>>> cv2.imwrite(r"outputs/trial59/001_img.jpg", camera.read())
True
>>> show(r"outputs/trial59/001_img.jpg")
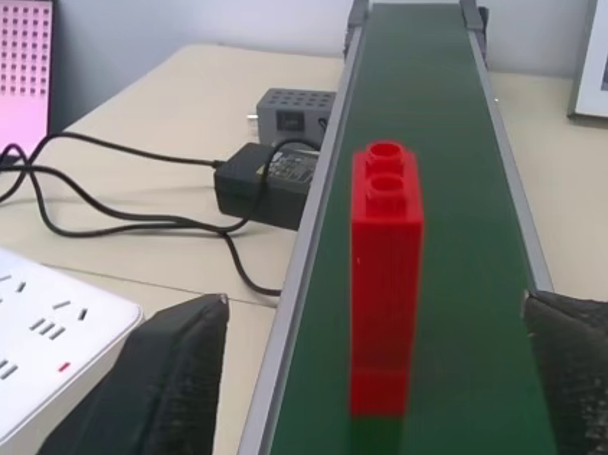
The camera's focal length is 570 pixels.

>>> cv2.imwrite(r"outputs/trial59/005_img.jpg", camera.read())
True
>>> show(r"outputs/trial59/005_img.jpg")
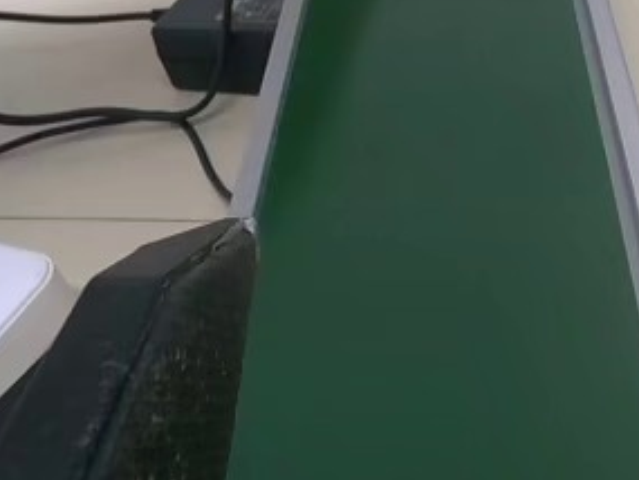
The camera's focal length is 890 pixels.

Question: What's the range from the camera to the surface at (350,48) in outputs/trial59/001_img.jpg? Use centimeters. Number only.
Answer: 44.2

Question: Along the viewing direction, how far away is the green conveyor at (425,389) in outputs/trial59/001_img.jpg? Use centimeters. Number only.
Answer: 16.4

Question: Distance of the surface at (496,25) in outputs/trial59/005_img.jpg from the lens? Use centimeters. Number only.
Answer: 23.9

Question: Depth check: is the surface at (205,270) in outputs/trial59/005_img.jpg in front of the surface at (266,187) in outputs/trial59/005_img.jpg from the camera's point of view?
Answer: Yes

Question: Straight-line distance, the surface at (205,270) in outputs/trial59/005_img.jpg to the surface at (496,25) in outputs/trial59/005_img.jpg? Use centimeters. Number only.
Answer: 17.4

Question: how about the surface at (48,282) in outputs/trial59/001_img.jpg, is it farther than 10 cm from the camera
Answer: Yes

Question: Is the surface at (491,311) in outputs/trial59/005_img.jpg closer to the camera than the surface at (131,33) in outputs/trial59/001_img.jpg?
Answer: Yes

